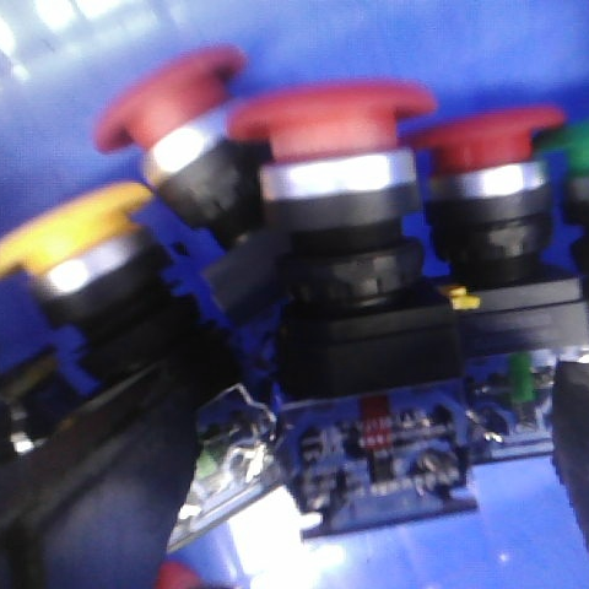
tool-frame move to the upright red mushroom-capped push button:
left 6 millimeters / up 58 millimeters / forward 4 millimeters
